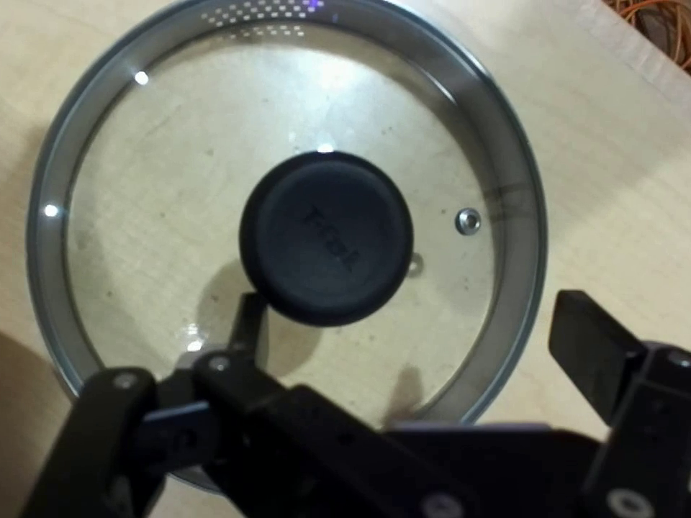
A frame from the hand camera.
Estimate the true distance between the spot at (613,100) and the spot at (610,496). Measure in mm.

256 mm

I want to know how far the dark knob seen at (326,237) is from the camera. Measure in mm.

156 mm

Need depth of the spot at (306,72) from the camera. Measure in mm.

247 mm

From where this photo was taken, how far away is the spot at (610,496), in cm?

7.3 cm

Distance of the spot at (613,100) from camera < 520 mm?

yes

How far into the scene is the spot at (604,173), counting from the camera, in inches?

10.9 in

